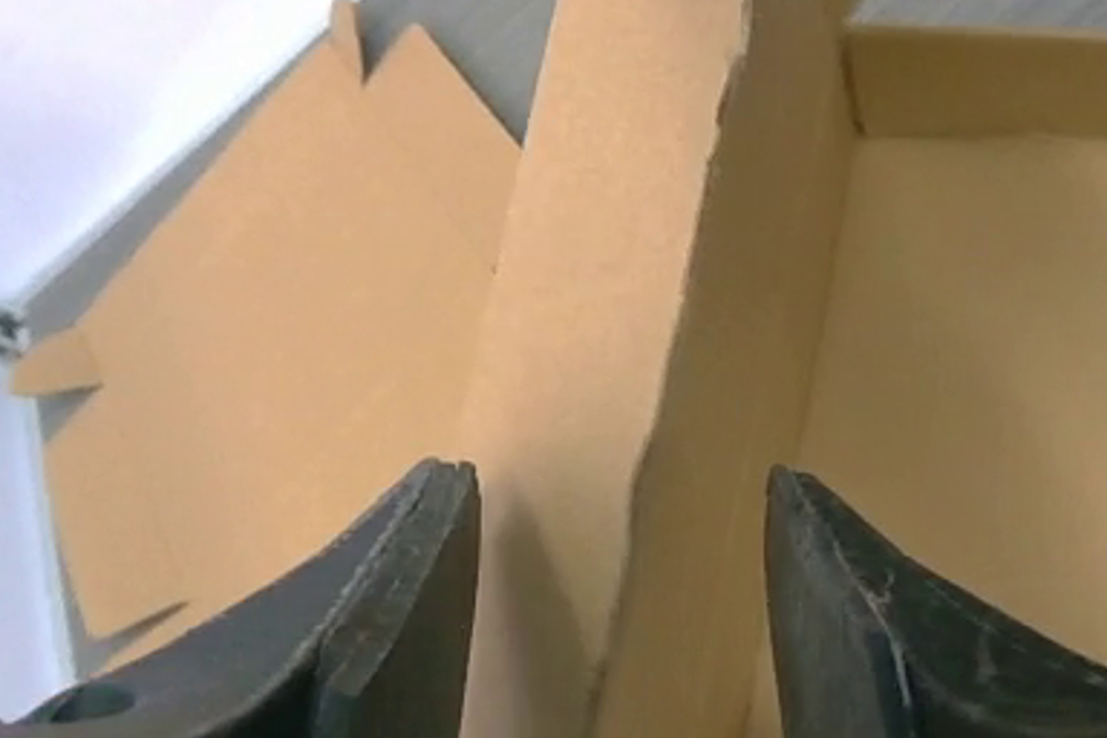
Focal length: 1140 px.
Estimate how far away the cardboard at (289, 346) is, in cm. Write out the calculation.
True span ~ 35.9 cm
Opposite edges: (76, 589), (491, 118)
Span in pixels = sqrt((491 - 76)**2 + (589 - 118)**2) = 628 px
Distance = focal length * true span / span in pixels = 1140 * 35.9 / 628 = 65.2 cm
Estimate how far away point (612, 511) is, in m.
0.154
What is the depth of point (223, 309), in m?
0.674
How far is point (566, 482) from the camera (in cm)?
15.7
